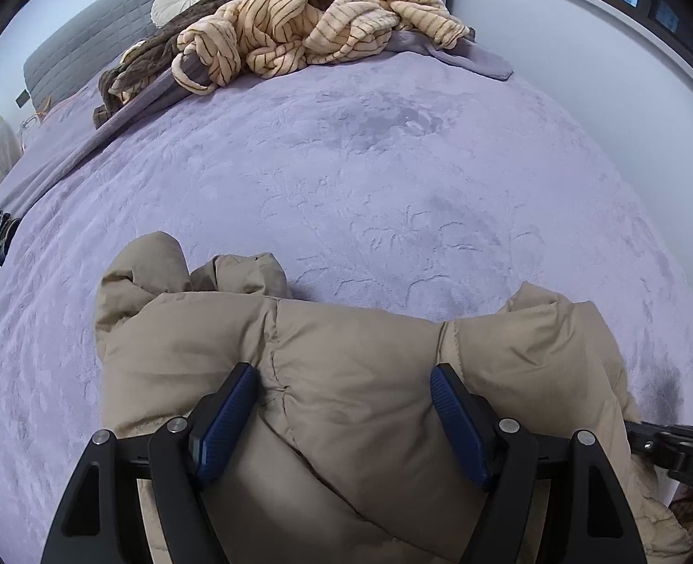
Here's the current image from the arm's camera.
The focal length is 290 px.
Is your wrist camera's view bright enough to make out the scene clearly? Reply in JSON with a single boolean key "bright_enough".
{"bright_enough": true}
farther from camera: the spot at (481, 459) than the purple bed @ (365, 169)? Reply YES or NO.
NO
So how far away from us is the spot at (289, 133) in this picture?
0.298 m
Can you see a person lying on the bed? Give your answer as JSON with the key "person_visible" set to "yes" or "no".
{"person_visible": "no"}
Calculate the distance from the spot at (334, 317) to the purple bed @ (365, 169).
0.184 m
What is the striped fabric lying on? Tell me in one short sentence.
The striped fabric is lying on the bed.
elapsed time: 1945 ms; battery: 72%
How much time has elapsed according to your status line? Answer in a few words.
1945 ms
